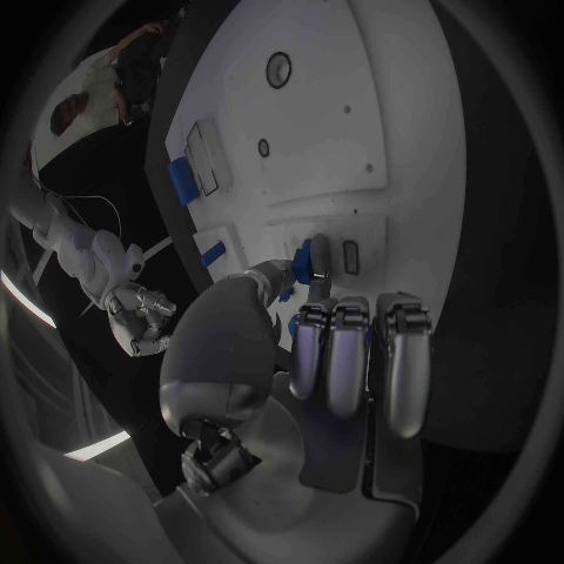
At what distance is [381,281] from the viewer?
0.102 meters

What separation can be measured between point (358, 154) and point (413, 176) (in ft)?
0.109

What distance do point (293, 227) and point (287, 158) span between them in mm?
45

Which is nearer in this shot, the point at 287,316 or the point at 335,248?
the point at 335,248

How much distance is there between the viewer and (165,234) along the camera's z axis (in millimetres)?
771

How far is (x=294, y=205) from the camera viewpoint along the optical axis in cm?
12.5

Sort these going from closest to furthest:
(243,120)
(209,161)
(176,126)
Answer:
(243,120) < (209,161) < (176,126)

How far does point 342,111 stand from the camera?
6.5cm

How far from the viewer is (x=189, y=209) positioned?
25.1cm

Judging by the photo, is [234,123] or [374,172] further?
[234,123]

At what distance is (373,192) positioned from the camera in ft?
0.276

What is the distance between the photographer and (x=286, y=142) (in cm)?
9.4

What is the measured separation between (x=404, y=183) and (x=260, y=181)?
109 millimetres

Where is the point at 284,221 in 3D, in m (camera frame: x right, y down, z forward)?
(0.000, -0.044, 0.136)

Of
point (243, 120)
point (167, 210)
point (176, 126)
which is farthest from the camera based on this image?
point (167, 210)

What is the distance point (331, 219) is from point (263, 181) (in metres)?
0.062

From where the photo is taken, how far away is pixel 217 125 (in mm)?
123

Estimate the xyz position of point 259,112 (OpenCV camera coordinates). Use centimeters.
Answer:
(-1.9, -10.3, 9.2)

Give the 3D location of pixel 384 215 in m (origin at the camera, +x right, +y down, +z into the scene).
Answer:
(0.062, -0.034, 0.084)

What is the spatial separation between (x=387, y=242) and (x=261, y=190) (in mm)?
105

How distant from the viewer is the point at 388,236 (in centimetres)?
9.1

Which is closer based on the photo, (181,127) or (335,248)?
(335,248)

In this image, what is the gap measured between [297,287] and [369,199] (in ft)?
0.337
